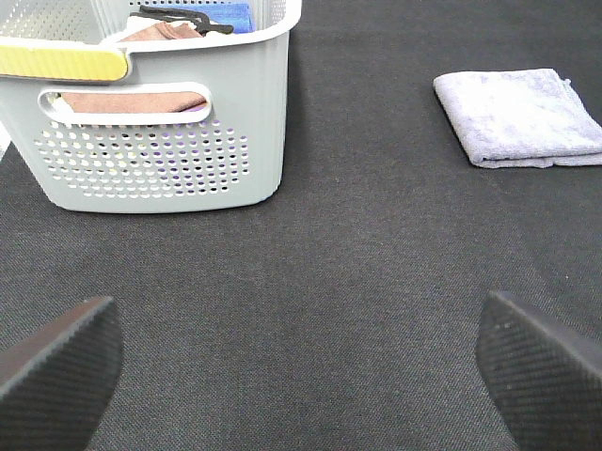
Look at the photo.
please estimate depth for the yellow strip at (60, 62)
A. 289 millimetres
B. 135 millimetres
A
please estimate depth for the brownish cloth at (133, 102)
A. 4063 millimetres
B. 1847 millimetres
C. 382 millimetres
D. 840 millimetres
C
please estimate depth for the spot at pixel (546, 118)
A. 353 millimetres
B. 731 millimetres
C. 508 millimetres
C
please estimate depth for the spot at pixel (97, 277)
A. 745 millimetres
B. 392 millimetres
B
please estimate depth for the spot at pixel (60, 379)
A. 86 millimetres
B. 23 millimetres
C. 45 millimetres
A
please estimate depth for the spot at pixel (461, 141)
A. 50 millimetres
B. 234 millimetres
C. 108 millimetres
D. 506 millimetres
D
